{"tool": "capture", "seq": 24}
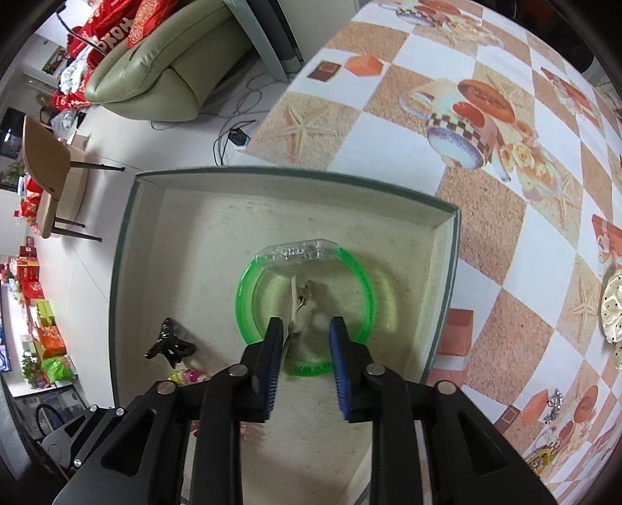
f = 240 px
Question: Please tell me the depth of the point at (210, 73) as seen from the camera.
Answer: ~60 cm

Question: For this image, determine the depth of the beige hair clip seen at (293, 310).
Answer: ~13 cm

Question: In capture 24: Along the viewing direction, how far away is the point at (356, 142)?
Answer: ~14 cm

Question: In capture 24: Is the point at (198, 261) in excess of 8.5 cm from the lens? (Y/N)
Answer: Y

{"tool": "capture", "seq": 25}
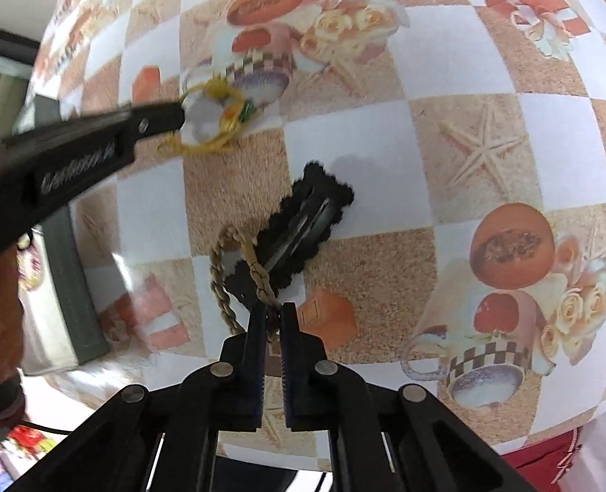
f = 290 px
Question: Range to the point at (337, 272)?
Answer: ~14 cm

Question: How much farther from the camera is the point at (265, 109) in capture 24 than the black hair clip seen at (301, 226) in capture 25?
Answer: 67 cm

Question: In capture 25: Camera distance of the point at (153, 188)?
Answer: ~17 cm

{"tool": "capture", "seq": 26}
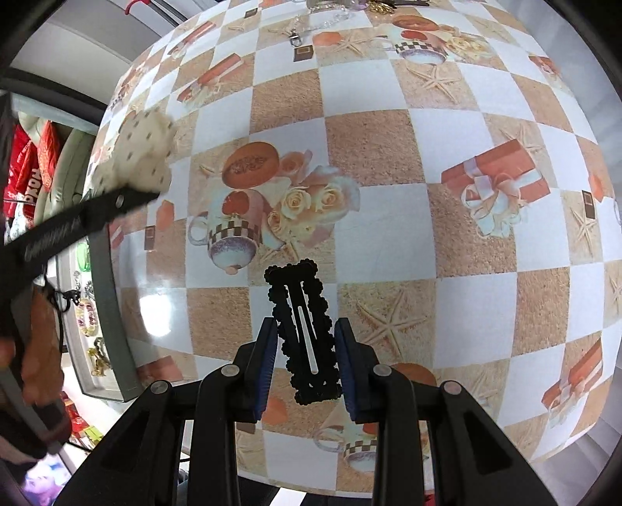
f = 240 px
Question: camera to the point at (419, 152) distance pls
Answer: ~14 cm

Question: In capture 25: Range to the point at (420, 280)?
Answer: ~13 cm

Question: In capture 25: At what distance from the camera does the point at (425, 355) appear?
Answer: ~13 cm

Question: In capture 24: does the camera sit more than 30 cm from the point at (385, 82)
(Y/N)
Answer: N

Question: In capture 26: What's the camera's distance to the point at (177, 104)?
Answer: ~22 cm

